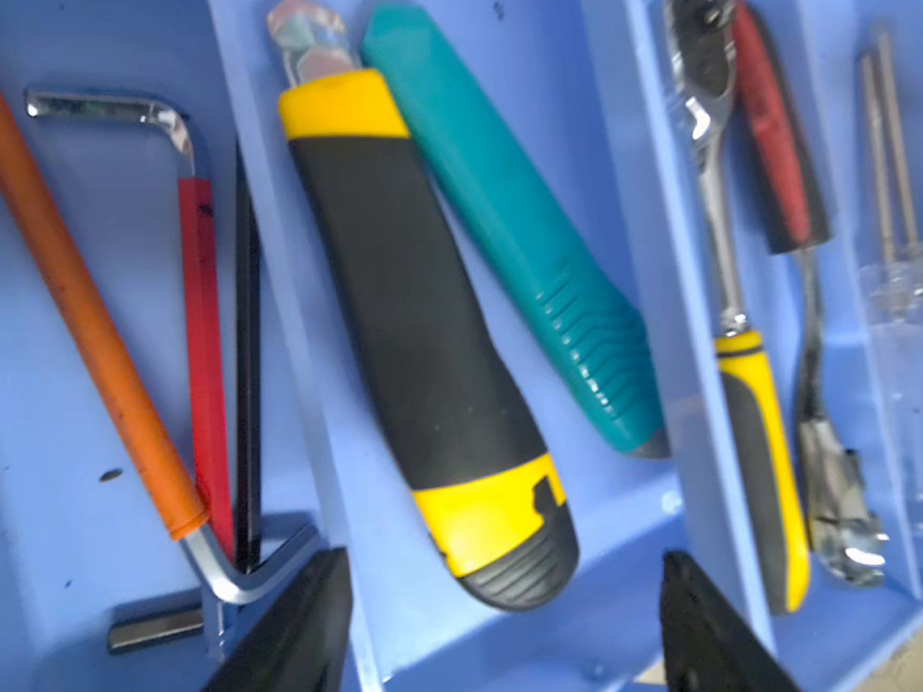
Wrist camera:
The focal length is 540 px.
1. Would `dist(the black key at pixel 247,351) > dist(the yellow-and-black knife at pixel 427,342)` evaluate to true, with dist measured from the camera?
Yes
2. Of the two sideways gaps around the orange-sleeved key at pixel 64,275, is the gap to the left border the smaller one?
Yes
3. Suppose the right side of the image were blacked out. Would the orange-sleeved key at pixel 64,275 be hidden?
No
4. If a laser dot intended for the teal knife at pixel 511,225 fell on the black key at pixel 247,351, would the dot be off to the left or right of where it should be?
Left
5. If the arm swaps the places of the yellow-and-black knife at pixel 427,342 and the black key at pixel 247,351, which way does the yellow-and-black knife at pixel 427,342 travel in the image, left or right?
Left
6. Flicking between left and right images of a stereo camera here, which would appear to jump more: the black key at pixel 247,351 or the yellow-and-black knife at pixel 427,342?
The yellow-and-black knife
